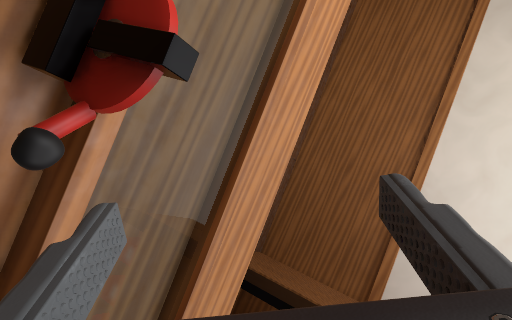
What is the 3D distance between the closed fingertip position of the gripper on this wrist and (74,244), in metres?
0.069

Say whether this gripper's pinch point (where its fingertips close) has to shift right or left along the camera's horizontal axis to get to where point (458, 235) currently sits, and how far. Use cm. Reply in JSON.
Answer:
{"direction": "right", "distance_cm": 6.2}

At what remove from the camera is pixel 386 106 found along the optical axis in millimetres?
3510

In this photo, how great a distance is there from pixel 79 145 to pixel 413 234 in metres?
0.561

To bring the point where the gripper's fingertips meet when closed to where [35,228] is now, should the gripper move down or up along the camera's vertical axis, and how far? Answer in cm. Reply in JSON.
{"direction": "down", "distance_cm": 8.5}

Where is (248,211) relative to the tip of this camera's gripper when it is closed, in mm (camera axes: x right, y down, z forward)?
(-22, 148, 1075)

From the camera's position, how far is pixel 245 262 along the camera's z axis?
1.334m

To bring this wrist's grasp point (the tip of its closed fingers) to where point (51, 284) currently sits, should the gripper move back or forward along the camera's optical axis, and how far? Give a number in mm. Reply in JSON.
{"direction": "back", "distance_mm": 52}

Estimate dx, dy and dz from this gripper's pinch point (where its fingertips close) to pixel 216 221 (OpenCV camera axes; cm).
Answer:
(-10.0, 13.9, 81.6)

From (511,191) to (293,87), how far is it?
103.73 inches

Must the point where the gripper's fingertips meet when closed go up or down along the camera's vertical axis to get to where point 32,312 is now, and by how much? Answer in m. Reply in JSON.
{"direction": "down", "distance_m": 0.019}

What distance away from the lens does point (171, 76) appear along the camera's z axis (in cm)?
46.7

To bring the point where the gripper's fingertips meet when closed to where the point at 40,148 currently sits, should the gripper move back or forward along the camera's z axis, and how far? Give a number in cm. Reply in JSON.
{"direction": "forward", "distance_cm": 24.8}

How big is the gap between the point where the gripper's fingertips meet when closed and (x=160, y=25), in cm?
36.4

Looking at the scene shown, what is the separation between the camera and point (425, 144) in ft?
10.658

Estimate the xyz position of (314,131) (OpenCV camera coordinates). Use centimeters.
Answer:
(58.6, -28.5, 377.2)

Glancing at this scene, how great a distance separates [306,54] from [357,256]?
8.244 feet

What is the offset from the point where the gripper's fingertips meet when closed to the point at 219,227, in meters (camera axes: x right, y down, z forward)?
(-0.092, 0.154, 0.817)

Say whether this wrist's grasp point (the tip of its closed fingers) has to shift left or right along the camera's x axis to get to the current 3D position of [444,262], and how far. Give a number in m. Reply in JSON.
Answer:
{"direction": "right", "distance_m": 0.056}

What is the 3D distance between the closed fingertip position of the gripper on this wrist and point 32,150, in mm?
342
